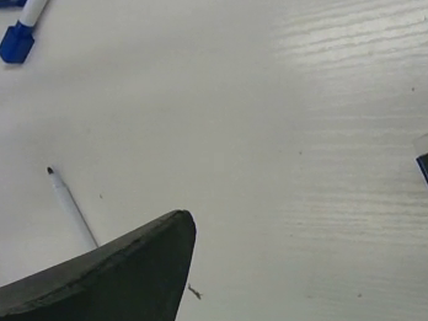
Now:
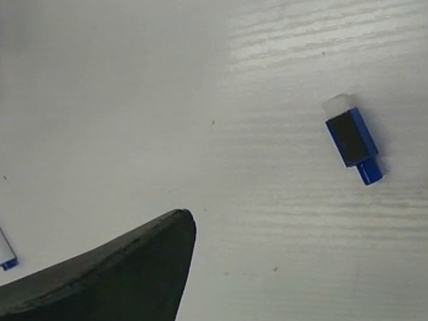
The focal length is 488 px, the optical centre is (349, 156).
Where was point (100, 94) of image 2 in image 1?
[190, 121]
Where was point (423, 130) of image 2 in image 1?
out of view
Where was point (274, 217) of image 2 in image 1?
[360, 245]
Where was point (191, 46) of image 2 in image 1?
[280, 78]
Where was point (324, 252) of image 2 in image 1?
[409, 282]
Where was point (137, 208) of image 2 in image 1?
[224, 230]
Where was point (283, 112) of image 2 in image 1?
[371, 145]
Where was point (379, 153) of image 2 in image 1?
out of view
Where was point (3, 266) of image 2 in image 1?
hidden
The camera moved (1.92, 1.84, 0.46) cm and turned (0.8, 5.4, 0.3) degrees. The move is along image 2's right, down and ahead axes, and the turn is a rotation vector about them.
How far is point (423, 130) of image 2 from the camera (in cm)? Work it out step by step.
In image 1: out of view, so can't triangulate
Depth by eye ≈ 20.7 cm
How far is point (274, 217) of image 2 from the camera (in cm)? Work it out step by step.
In image 1: (360, 245)
Lens distortion: small
With the camera's turn undone = (360, 245) rotated by (-0.8, -5.4, -0.3) degrees = (314, 252)
Disparity in x = 314 - 274 = 40 px
Pixels from centre = 314 - 349 = -35 px
Depth = (focal length · move right - pixels from centre · move ahead) / disparity = (488 · 1.92 - (-35) · 0.46) / 40 = (936.96 - (-16.1)) / 40 = 953.06 / 40 = 23.8 cm
